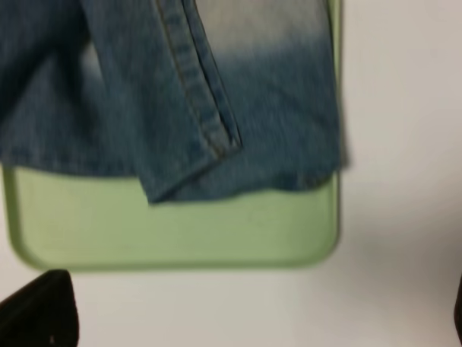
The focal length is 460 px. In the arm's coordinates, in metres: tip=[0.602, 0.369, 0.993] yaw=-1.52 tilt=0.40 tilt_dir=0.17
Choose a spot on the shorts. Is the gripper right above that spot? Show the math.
Shorts: pixel (213, 99)
Where the gripper would land: (265, 220)
Error right in the picture ~ -0.036 m
Error up in the picture ~ 0.089 m
Picture right, in the arm's axes = (cos(yaw), sin(yaw)) = (cos(-1.52), sin(-1.52)) = (0.051, -0.999)
Picture up, in the arm's axes = (-sin(yaw), cos(yaw)) = (0.999, 0.051)
Move = error right * picture right + error up * picture up = -0.036 * (0.051, -0.999) + 0.089 * (0.999, 0.051) = (0.087, 0.041) m
Goal = tip + move = (0.602, 0.369) + (0.087, 0.041) = (0.689, 0.410) m
Distance to move = sqrt(0.087**2 + 0.041**2) = 0.096 m
Lined up (within 0.02 m)? 0.096 >= 0.02, so no
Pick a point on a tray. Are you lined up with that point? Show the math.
Tray: pixel (191, 236)
Where the gripper would land: (265, 220)
Error right in the picture ~ -0.059 m
Error up in the picture ~ -0.013 m
Picture right, in the arm's axes = (cos(yaw), sin(yaw)) = (cos(-1.52), sin(-1.52)) = (0.051, -0.999)
Picture up, in the arm's axes = (-sin(yaw), cos(yaw)) = (0.999, 0.051)
Move = error right * picture right + error up * picture up = -0.059 * (0.051, -0.999) + (-0.013) * (0.999, 0.051) = (-0.016, 0.058) m
Goal = tip + move = (0.602, 0.369) + (-0.016, 0.058) = (0.586, 0.427) m
Distance to move = sqrt((-0.016)**2 + 0.058**2) = 0.060 m
Lined up (within 0.02 m)? 0.060 >= 0.02, so no
